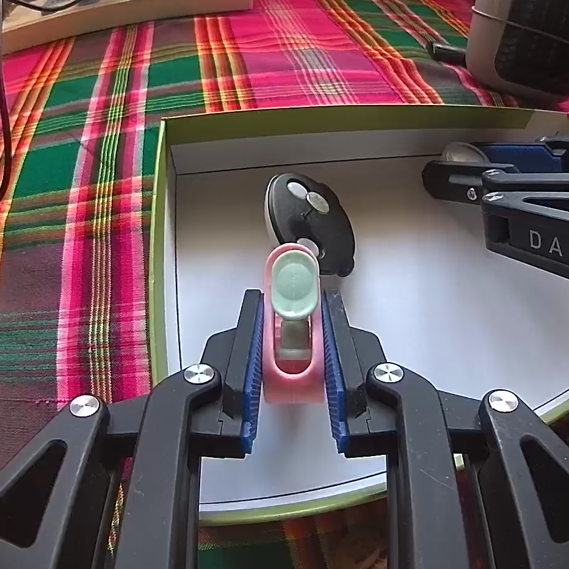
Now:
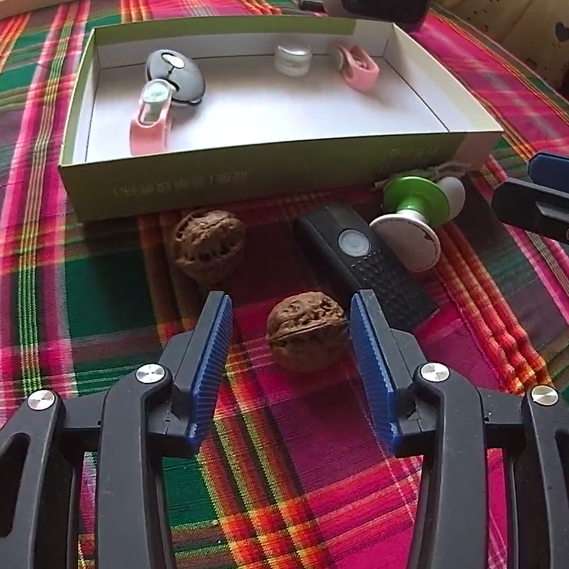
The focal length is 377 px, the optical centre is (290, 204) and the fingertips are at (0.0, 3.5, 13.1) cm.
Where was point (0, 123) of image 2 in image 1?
[30, 263]
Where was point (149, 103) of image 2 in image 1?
[293, 319]
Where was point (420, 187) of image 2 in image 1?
out of view
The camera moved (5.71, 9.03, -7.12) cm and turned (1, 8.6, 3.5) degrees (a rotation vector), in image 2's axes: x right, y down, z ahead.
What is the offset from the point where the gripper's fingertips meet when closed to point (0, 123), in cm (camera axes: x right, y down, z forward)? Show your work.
Match in image 1: (30, 263)
Lens distortion: too large to triangulate
Depth: about 19.1 cm
Right of the camera: about -19.1 cm
Down from the camera: about -5.4 cm
Offset = (right, down, depth) - fingertips = (-19.1, -5.4, 19.1) - (0.0, 3.5, 13.1) = (-19.1, -8.9, 6.0) cm
Would the fingertips close on that exact spot? no
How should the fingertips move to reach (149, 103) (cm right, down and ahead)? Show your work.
Match in image 1: (293, 319)
Lens distortion: large, but it has little effect on this depth
Without the rotation = (293, 319) rotated by (-1, -8.6, -3.5) degrees = (243, 329)
Disparity in y = 329 - 103 = 226 px
Pixels from centre = 329 - 204 = 125 px
Depth = (focal length * move down - pixels from centre * move ahead) / disparity = (377 * 9.03 - 125 * (-7.12)) / 226 = (3404.31 - (-890)) / 226 = 4294.31 / 226 = 19.0 cm
Right of the camera: about -7.6 cm
Down from the camera: about -5.5 cm
Offset = (right, down, depth) - fingertips = (-7.6, -5.5, 19.0) - (0.0, 3.5, 13.1) = (-7.6, -9.0, 5.9) cm
Would the fingertips close on that exact spot? no
